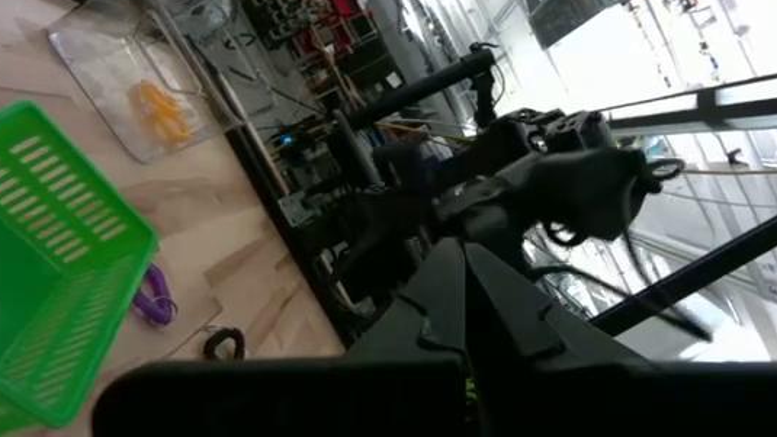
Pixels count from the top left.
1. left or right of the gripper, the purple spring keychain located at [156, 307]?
left
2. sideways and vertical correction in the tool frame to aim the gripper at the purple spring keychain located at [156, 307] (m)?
left 0.228; down 0.170
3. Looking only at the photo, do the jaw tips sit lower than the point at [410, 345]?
no
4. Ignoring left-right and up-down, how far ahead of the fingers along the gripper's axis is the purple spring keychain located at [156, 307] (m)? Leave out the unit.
0.223
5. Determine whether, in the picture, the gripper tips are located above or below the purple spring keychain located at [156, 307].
above
